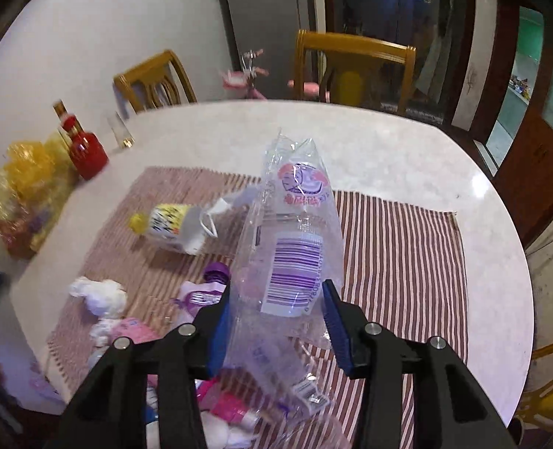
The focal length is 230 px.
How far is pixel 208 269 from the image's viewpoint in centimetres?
25.3

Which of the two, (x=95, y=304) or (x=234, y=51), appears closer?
(x=95, y=304)

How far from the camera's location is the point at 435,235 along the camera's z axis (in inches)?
10.71

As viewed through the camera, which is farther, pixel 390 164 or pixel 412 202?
pixel 390 164

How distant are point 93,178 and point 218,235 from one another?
49.0 centimetres

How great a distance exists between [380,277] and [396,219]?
0.099 m

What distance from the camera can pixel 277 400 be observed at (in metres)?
0.171

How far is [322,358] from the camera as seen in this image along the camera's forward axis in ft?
0.661

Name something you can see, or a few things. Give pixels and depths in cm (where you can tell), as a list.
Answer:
- wrapper (296, 243): 11.6 cm
- table (478, 186)

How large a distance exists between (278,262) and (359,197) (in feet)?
0.833

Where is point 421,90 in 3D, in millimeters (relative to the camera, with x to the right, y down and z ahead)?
(1699, -1593, 1908)

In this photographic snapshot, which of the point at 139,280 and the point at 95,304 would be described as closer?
the point at 95,304

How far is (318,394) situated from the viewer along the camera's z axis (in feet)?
0.567

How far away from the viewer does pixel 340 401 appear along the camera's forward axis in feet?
0.561

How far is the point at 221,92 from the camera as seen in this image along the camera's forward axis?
57.60 inches

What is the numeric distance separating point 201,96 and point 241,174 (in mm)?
1236

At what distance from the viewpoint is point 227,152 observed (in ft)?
1.398

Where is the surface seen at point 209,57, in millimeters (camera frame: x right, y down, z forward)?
(-461, -1145, 1193)
